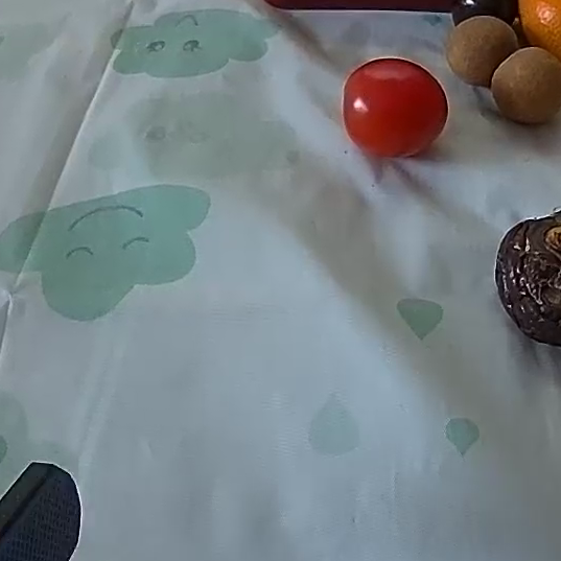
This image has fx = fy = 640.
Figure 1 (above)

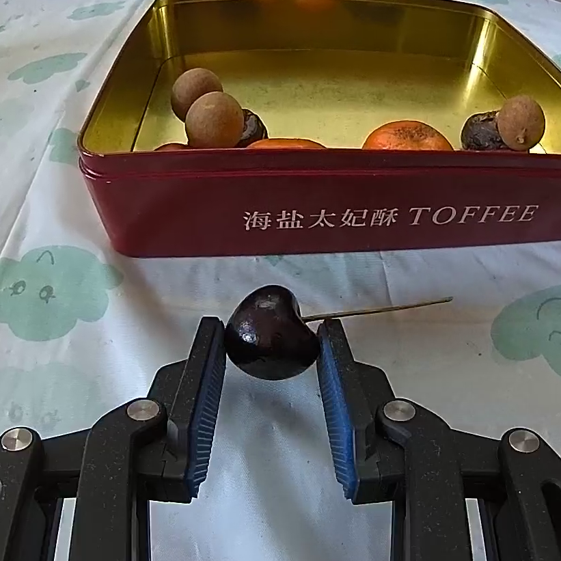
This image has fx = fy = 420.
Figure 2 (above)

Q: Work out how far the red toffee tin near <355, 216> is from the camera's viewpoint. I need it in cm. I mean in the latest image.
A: 15.0 cm
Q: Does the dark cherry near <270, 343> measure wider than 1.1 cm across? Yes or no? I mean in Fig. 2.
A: yes
